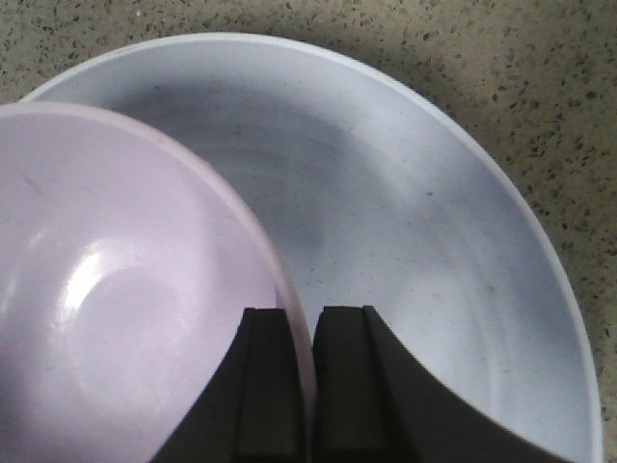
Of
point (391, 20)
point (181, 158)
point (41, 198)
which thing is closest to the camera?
point (181, 158)

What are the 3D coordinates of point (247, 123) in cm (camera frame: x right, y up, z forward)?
(-2.2, 3.3, 16.9)

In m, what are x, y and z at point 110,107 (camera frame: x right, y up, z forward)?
(-0.069, 0.037, 0.166)

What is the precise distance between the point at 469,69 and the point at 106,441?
0.577 ft

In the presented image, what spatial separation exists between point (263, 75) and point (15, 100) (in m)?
0.112

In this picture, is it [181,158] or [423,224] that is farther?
[423,224]

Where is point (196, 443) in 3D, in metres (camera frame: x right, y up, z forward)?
(-0.016, -0.032, 0.067)

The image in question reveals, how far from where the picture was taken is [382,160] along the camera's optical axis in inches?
6.29

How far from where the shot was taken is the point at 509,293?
0.148m

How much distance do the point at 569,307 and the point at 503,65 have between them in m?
0.083

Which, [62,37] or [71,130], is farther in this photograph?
[62,37]

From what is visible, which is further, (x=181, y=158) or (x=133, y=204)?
(x=133, y=204)

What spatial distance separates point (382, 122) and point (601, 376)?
105 millimetres

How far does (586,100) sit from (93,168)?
0.159 meters

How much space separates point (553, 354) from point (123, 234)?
140 millimetres

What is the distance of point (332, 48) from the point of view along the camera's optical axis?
0.579 feet

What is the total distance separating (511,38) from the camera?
16.6 centimetres

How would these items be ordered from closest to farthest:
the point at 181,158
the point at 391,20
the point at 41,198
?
the point at 181,158, the point at 41,198, the point at 391,20

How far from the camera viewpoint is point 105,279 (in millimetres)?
167

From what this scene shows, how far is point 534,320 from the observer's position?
0.472 feet

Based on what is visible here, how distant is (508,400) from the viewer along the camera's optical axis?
0.484ft

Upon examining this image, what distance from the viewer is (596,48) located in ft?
0.530

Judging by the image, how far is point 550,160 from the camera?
16.0 cm
